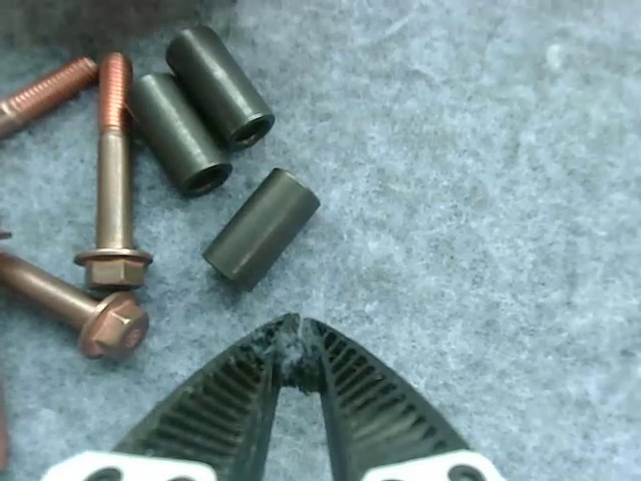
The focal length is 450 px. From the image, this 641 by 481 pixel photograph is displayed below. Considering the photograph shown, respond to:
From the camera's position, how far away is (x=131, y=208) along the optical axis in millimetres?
135

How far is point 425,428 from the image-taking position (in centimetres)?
8.6

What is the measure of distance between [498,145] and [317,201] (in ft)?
0.207

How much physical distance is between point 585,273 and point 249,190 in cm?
10.8

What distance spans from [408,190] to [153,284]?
0.276 ft

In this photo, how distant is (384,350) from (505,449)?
4.5cm

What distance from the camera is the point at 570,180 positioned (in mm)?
146

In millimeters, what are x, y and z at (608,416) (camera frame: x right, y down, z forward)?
(83, 53, 135)

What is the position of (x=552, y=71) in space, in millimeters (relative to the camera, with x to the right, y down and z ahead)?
(74, -57, 152)

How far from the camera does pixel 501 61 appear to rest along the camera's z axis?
15.2 cm

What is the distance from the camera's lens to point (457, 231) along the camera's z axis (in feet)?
0.468

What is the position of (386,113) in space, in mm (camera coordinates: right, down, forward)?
(18, -42, 148)

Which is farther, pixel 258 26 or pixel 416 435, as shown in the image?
pixel 258 26

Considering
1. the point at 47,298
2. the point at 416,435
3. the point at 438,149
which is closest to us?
the point at 416,435

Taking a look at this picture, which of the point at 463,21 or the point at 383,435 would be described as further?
the point at 463,21

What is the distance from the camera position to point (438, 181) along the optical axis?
14.5 centimetres

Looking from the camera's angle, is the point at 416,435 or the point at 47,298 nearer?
the point at 416,435

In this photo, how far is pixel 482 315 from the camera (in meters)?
0.139

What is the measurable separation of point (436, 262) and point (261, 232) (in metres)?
0.055

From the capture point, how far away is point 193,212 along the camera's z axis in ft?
0.463

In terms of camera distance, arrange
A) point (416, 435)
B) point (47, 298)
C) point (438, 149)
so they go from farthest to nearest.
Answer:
1. point (438, 149)
2. point (47, 298)
3. point (416, 435)

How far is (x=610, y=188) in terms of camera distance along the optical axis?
146 mm

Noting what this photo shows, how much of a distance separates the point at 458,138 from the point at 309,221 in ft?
0.182
